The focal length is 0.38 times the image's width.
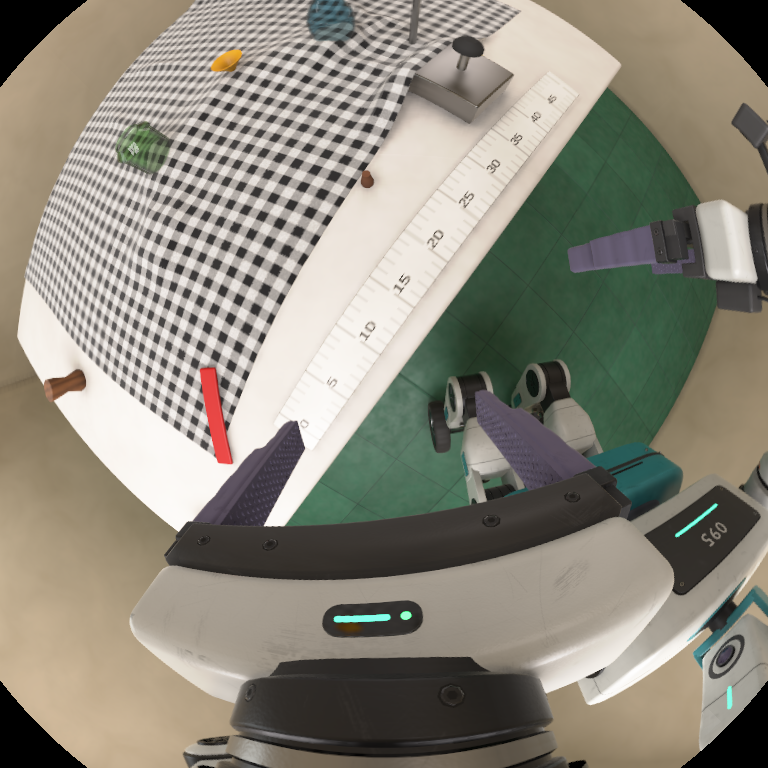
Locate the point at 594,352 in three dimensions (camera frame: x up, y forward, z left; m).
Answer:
(0.153, 1.158, -1.020)

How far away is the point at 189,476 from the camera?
48.9cm

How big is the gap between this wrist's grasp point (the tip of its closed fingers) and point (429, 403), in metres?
0.94

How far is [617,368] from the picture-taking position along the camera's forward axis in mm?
1175

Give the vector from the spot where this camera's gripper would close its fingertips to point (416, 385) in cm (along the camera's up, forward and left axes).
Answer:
(2.1, 99.6, -13.2)

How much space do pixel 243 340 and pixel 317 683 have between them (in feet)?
1.52

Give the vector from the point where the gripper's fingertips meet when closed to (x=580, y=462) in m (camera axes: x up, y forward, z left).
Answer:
(-0.003, -0.115, -0.073)

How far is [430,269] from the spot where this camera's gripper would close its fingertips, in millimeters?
275

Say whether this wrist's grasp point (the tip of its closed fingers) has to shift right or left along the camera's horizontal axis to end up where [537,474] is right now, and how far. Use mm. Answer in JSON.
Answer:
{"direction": "right", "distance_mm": 63}

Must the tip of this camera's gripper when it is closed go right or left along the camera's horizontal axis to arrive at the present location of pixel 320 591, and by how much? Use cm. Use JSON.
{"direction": "left", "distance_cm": 1.6}

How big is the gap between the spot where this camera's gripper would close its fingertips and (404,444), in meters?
1.09

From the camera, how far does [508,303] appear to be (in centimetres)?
111.5

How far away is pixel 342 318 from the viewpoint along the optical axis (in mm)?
412

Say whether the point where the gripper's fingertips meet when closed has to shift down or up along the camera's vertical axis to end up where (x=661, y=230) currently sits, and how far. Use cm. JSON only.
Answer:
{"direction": "up", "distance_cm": 12.3}

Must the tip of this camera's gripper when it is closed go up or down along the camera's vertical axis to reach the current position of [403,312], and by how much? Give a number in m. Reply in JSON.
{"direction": "up", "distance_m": 0.130}

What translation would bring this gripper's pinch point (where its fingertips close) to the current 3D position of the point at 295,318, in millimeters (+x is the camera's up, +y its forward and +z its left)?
(125, 209, 135)

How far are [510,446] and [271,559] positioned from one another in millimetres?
124

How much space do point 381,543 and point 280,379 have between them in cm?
41.0

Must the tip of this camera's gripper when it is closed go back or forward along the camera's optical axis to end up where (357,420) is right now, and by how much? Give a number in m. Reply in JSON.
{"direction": "forward", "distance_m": 0.248}

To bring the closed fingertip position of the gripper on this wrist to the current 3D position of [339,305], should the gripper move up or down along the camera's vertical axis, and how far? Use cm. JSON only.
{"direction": "up", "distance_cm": 14.1}
